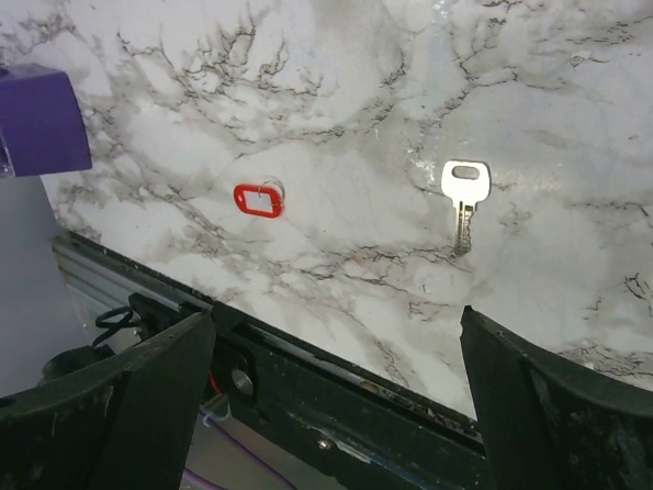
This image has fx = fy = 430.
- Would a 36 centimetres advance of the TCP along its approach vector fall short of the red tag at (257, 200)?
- No.
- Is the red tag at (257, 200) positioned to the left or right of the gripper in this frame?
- Left.
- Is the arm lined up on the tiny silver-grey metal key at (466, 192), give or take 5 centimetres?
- No.
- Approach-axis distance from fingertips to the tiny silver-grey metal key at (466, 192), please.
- 90 millimetres.
